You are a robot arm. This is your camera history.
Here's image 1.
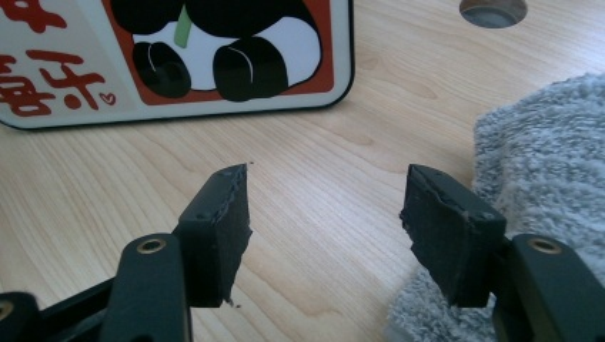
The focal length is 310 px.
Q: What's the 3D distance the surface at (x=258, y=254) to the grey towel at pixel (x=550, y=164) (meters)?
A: Around 0.148 m.
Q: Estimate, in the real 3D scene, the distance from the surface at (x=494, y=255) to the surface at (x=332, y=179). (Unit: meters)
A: Around 0.136 m.
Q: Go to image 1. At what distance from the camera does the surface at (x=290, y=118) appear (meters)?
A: Around 0.230 m.
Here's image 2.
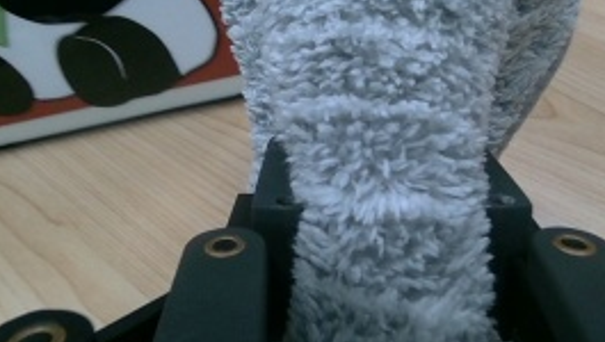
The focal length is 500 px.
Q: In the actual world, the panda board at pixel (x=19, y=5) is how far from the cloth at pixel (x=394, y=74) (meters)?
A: Around 0.187 m.
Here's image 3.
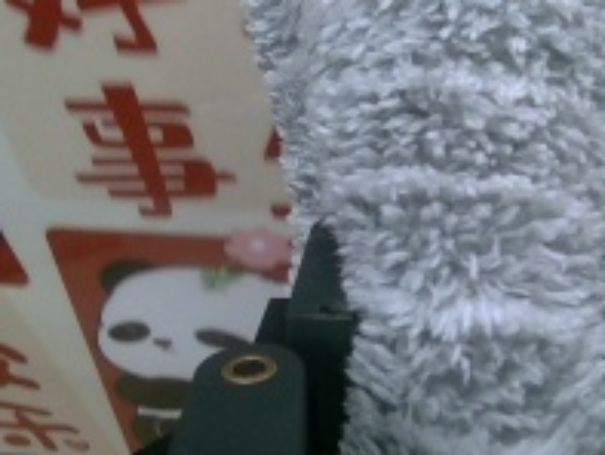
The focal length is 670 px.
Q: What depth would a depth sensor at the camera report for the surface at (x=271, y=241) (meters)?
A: Around 0.213 m.
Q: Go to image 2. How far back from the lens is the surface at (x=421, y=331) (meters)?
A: Around 0.070 m.
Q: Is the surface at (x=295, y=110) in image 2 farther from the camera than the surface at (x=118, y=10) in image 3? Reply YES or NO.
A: NO.
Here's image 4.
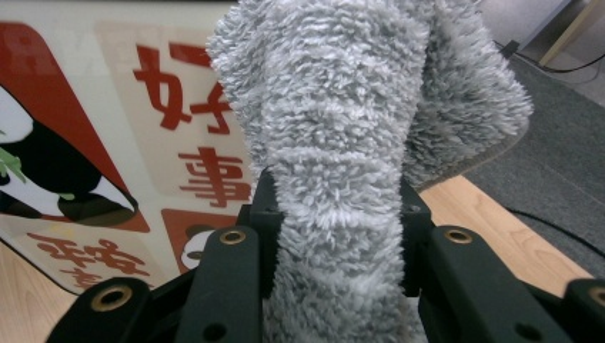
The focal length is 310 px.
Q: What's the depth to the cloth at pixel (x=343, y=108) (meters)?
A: Around 0.073 m.
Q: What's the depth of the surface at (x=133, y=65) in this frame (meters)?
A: Around 0.128 m.
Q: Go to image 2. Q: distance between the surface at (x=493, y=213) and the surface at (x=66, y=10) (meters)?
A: Around 0.190 m.
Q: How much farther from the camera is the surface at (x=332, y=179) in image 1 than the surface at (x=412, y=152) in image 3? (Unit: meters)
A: 0.129 m.
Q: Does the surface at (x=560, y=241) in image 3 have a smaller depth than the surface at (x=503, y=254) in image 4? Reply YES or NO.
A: YES.
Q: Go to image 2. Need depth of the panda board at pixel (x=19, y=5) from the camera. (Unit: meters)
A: Around 0.199 m.
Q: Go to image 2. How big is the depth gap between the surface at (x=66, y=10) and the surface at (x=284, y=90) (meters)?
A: Around 0.122 m.
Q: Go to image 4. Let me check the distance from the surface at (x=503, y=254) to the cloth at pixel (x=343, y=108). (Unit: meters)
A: Around 0.355 m.
